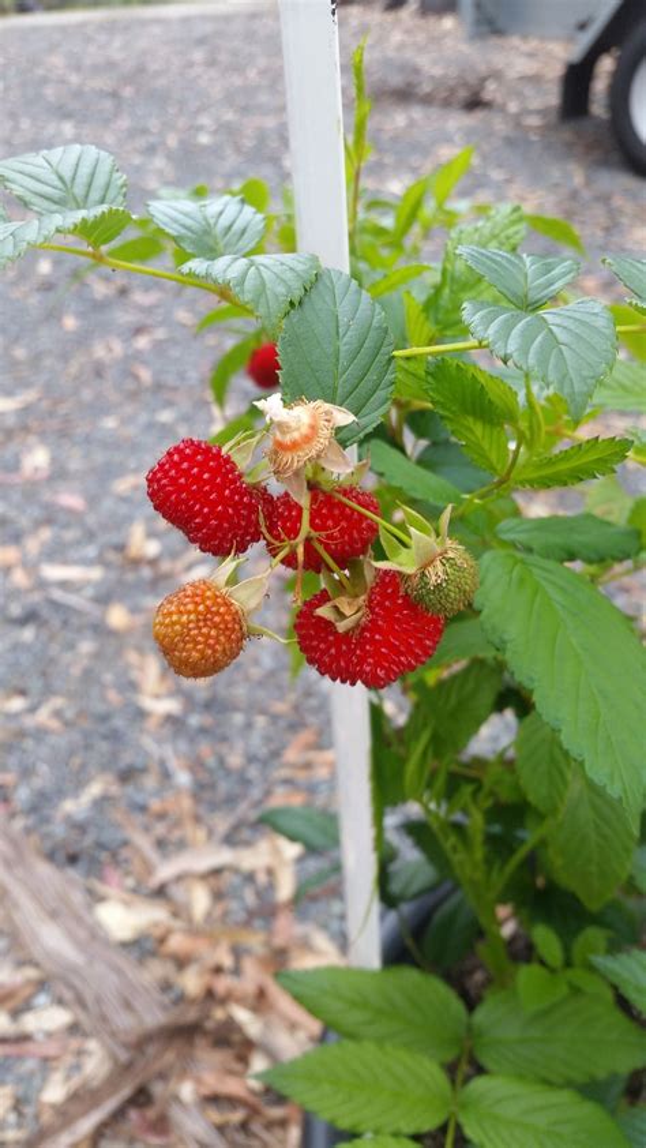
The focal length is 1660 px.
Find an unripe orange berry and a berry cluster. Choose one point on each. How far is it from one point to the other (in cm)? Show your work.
Unripe orange berry: pixel (199, 629), depth ≈ 27.1 cm
Berry cluster: pixel (300, 539), depth ≈ 26.2 cm
Offset across the image ≈ 2.2 cm
Depth offset = 27.1 - 26.2 = 0.9 cm
Total distance = √(offset across the image² + depth offset²) = √(2.2² + 0.9²) = 2.4 cm
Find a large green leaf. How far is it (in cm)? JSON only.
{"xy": [367, 1087], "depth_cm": 38.7}
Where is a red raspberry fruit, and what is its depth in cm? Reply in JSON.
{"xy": [371, 638], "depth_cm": 27.3}
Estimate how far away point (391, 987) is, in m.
0.428
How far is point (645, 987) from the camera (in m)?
0.336
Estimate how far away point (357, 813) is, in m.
0.419
